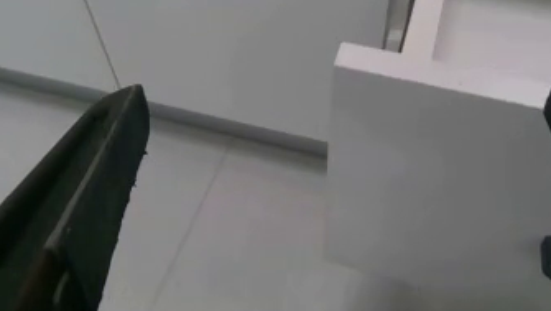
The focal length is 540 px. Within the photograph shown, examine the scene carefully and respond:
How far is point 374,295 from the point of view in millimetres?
766

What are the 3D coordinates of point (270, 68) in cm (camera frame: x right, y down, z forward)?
(-0.8, -11.3, 69.2)

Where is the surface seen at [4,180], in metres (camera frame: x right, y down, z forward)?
(-0.447, 0.039, 0.912)

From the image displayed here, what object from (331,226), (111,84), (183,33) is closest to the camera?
(331,226)

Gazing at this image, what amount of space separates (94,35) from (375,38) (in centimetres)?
39.5

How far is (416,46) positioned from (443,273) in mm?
168

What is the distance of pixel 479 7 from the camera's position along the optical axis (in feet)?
1.80

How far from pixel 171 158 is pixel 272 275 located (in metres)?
0.27

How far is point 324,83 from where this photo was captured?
681mm

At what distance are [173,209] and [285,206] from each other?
177 mm

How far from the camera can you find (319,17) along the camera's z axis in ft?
1.97

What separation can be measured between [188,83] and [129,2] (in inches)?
5.52

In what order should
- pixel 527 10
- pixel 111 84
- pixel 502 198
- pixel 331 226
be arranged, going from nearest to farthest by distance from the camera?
pixel 502 198, pixel 331 226, pixel 527 10, pixel 111 84

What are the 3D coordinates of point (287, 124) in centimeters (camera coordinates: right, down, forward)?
(1.5, -4.6, 77.0)

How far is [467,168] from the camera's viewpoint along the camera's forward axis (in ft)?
0.94

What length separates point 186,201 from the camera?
0.88m

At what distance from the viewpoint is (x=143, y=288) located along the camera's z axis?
2.624 feet

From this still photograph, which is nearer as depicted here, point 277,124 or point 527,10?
point 527,10

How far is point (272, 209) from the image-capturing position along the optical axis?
85.8 centimetres

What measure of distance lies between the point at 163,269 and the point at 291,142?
0.917 feet

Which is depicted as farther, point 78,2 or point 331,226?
point 78,2

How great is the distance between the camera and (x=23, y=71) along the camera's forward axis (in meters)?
0.87
